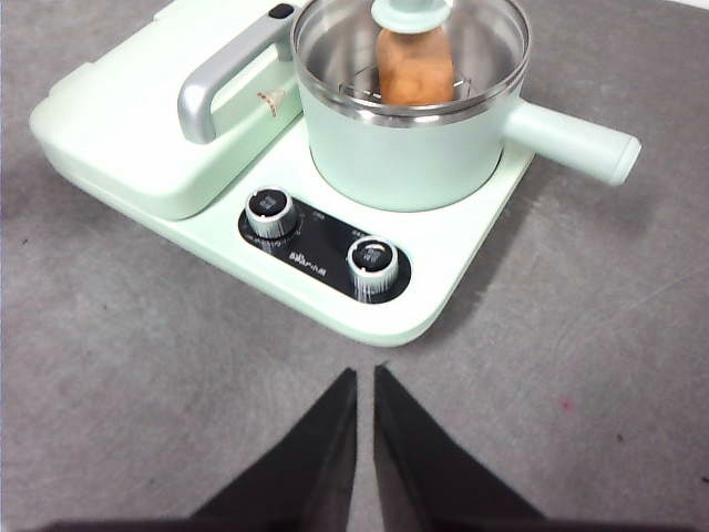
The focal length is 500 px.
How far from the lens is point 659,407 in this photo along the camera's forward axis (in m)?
0.34

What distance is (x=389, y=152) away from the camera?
319 millimetres

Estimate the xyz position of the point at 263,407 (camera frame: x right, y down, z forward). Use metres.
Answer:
(-0.069, 0.099, 0.346)

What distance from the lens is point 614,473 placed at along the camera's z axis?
1.036ft

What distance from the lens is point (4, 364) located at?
37.1 cm

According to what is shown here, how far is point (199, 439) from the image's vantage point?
0.34 m

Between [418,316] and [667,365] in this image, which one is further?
[667,365]

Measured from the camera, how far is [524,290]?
1.280ft

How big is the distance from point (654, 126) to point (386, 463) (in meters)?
0.51

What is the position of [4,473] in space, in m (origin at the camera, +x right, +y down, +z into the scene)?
(-0.236, 0.138, 0.328)

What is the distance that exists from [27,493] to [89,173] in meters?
0.23

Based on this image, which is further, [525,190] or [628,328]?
[525,190]

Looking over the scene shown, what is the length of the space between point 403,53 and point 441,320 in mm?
191

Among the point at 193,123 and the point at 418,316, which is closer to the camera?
the point at 418,316

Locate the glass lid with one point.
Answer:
[412, 14]

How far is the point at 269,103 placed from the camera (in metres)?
0.39

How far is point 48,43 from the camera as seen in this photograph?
1.963 feet

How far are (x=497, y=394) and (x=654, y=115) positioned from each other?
1.111 ft
